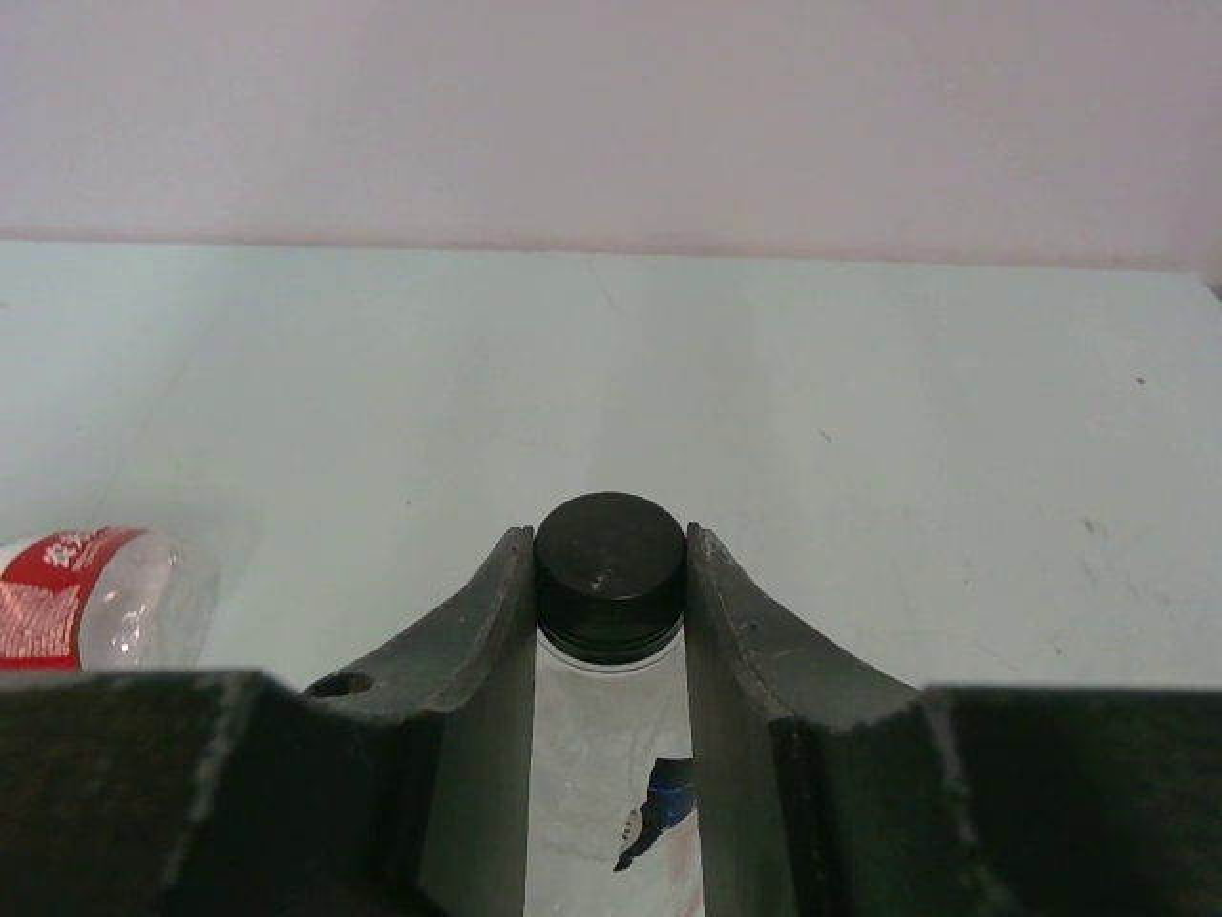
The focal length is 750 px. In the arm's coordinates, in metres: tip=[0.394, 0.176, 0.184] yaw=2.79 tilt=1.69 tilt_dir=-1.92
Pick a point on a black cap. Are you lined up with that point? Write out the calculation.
Black cap: at (610, 583)
Going straight down, the gripper lands at: (613, 547)
Offset right in the picture ~ 0.000 m
Offset up in the picture ~ -0.017 m
Picture right, in the arm's axes = (cos(yaw), sin(yaw)) = (cos(2.79), sin(2.79)) = (-0.939, 0.344)
Picture up, in the arm's axes = (-sin(yaw), cos(yaw)) = (-0.344, -0.939)
Move = offset right * picture right + offset up * picture up = 0.000 * (-0.939, 0.344) + (-0.017) * (-0.344, -0.939) = (0.006, 0.016) m
Target = tip + move = (0.394, 0.176) + (0.006, 0.016) = (0.400, 0.192) m
Length of the move = sqrt(0.006**2 + 0.016**2) = 0.017 m
Lined up (within 0.02 m)? 0.017 < 0.02, so yes
